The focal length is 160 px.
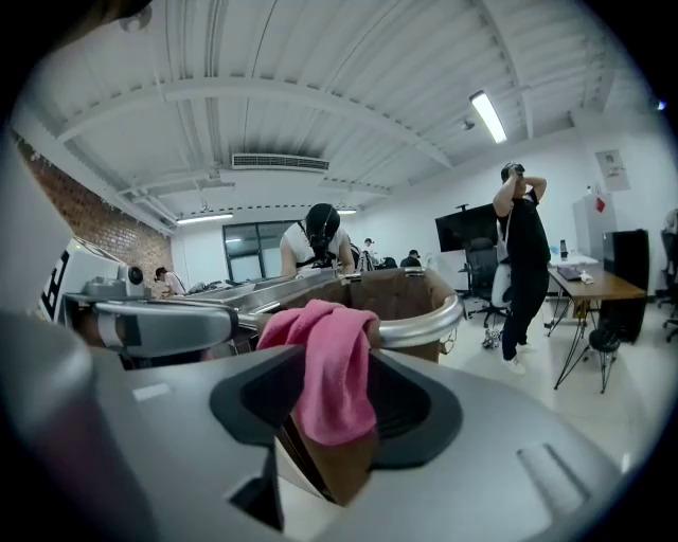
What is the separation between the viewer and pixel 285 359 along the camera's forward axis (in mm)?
83
